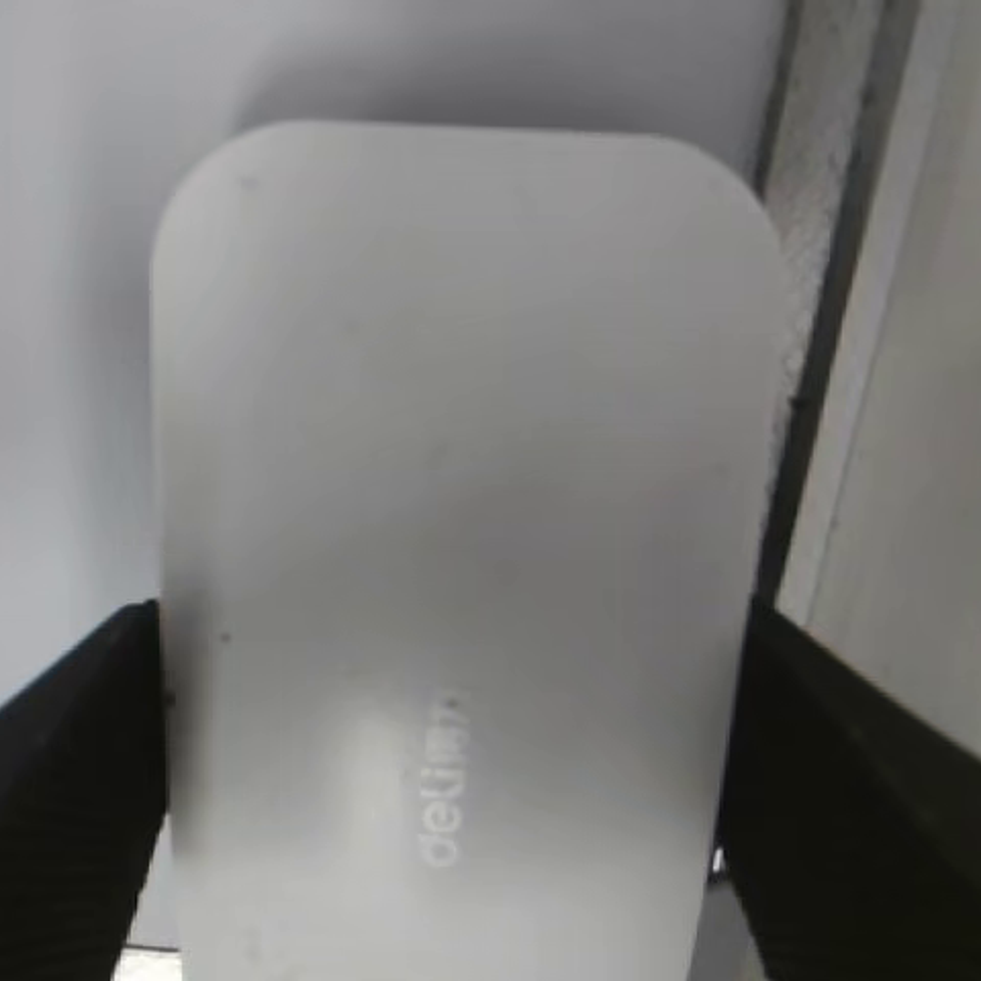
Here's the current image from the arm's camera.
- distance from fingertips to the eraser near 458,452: 36 millimetres
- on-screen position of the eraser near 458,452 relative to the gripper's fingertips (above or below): above
